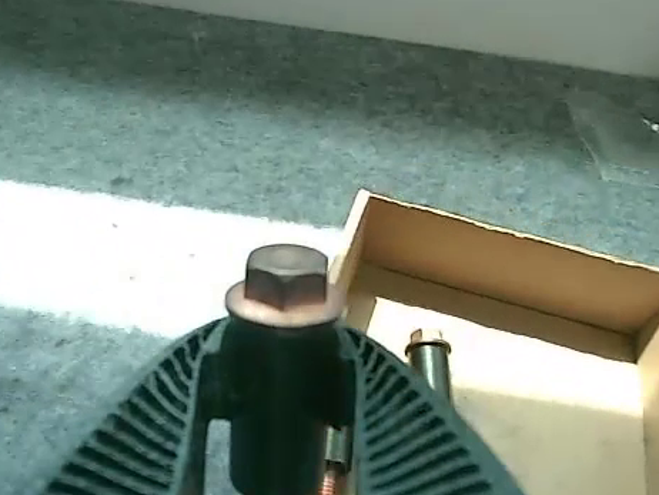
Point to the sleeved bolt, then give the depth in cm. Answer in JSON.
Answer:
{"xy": [276, 414], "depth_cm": 11.8}

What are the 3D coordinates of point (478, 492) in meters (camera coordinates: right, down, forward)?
(0.019, 0.032, 0.086)

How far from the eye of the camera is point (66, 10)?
438 mm

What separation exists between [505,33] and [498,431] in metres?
0.291

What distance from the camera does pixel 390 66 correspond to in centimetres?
43.9

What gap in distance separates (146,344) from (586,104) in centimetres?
32.6

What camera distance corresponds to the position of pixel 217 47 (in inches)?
16.95

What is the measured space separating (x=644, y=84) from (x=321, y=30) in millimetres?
232

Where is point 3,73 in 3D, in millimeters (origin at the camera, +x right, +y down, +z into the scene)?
(-200, -107, 388)

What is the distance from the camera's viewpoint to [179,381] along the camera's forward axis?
0.106 meters

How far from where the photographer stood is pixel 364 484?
3.45 inches

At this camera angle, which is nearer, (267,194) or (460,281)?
(460,281)

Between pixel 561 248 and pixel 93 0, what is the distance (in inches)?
14.29

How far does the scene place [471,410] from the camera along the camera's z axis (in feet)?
0.919

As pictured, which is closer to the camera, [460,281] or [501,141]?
[460,281]

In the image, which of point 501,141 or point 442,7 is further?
point 442,7

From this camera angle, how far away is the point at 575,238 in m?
0.353

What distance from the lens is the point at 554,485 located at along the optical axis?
0.865 feet
